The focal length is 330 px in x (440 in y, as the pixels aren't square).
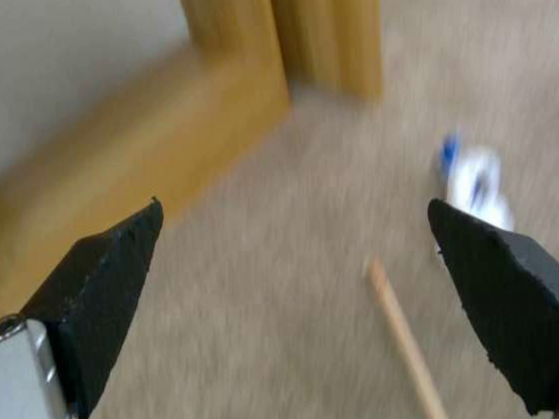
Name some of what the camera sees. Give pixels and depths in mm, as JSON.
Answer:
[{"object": "stick", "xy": [405, 348], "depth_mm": 307}]

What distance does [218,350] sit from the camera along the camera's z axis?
359 millimetres

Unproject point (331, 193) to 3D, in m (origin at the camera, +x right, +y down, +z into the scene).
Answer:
(0.070, -0.016, 0.441)

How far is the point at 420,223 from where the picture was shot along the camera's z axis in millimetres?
378

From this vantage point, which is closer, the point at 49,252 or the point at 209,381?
the point at 209,381

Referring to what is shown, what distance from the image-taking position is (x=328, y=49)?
599mm

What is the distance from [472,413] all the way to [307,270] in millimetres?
187

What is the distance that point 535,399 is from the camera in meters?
0.080

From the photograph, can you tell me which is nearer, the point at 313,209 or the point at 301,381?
the point at 301,381

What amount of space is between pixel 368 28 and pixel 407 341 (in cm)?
38.4

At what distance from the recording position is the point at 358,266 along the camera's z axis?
0.369 metres

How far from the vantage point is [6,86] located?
28.12 inches

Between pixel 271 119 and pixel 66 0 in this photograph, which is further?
pixel 66 0

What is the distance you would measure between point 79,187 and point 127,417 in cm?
26.7

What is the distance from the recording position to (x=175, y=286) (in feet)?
1.398

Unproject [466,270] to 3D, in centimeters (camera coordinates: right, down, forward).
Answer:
(6.0, 1.5, 10.4)

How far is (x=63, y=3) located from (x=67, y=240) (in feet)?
1.682

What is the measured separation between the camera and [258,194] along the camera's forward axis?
479 mm
